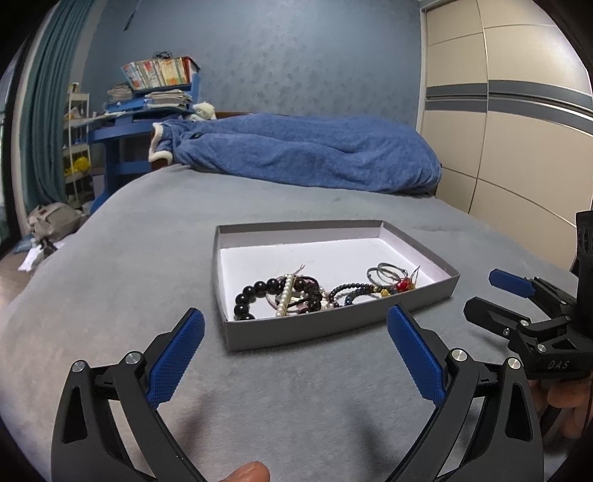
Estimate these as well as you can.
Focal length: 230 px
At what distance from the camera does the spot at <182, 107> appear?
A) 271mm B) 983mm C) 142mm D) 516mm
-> B) 983mm
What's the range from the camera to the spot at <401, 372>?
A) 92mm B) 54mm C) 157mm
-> C) 157mm
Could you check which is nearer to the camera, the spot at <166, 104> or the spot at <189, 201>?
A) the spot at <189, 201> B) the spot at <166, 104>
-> A) the spot at <189, 201>
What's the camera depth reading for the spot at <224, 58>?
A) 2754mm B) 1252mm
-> B) 1252mm
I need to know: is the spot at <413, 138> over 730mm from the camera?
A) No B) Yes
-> B) Yes
